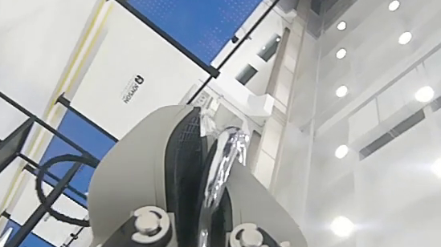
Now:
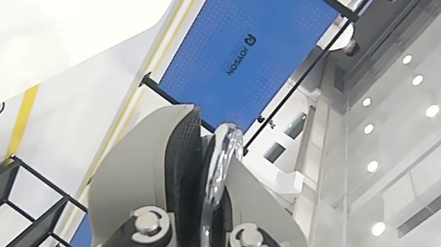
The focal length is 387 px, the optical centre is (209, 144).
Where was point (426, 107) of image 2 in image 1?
[399, 34]
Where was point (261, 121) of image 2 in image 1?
[235, 42]
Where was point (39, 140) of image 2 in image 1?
[0, 57]
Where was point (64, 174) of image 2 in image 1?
[30, 93]
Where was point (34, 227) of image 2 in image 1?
[1, 147]
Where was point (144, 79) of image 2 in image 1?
out of view
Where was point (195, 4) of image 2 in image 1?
out of view
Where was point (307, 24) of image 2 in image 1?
out of view
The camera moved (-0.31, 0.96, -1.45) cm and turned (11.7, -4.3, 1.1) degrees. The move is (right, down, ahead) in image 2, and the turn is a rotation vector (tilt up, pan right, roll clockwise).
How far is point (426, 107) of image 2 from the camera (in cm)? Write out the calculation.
Match in image 1: (399, 34)
Lens distortion: small
Without the rotation = (399, 34) rotated by (-11.7, 4.3, -1.1) degrees = (427, 109)
Shift in y = 109 - 107 = 2 px, too small to triangulate
Depth ~ 653.2 cm
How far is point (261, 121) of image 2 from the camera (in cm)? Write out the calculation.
Match in image 1: (235, 42)
Lens distortion: small
Without the rotation = (235, 42) rotated by (-11.7, 4.3, -1.1) degrees = (262, 122)
Shift in x = 262 - 261 = 1 px, too small to triangulate
Depth ~ 375.7 cm
